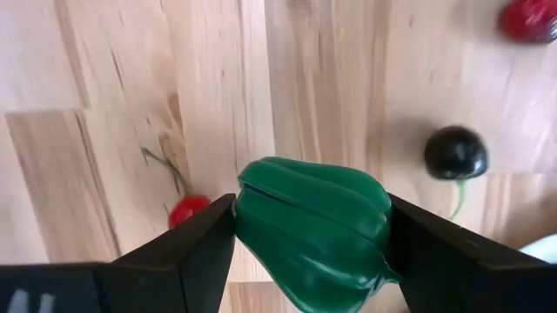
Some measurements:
Where is the dark cherry at (457, 160) relative to my fingertips, in my own frame? Right by 63 mm, up by 12 mm and forward by 16 mm
I need to know whether the red cherry at (194, 203) is less than 32 mm from the hand's fingertips. No
What is the current distance between the fingertips and the glossy green toy pepper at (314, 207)? 25 mm
